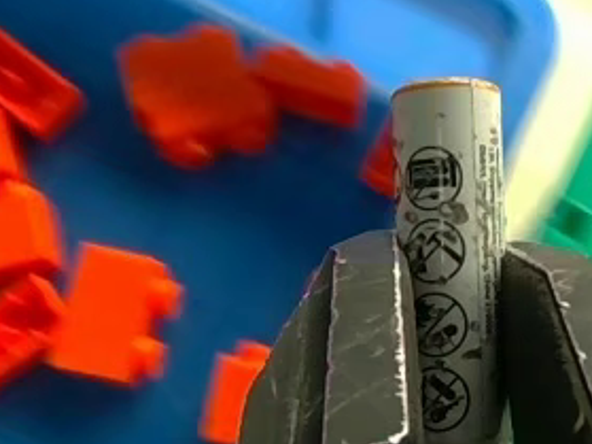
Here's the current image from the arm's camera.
Which is farther out, the point at (x=22, y=143) or the upright grey battery @ (x=448, y=185)? Return JSON.
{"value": "point at (x=22, y=143)"}
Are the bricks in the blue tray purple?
No, the bricks in the blue tray are orange-red.
In this picture, how far from the camera is the point at (x=262, y=192)? Report lengths in centimeters. No need to be exact. Return JSON.
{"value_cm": 24}
Which is closer: the point at (x=304, y=173), the point at (x=453, y=364)? Return JSON.
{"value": "point at (x=453, y=364)"}
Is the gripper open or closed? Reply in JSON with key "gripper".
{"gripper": "closed"}
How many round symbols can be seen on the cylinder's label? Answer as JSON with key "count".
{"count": 4}
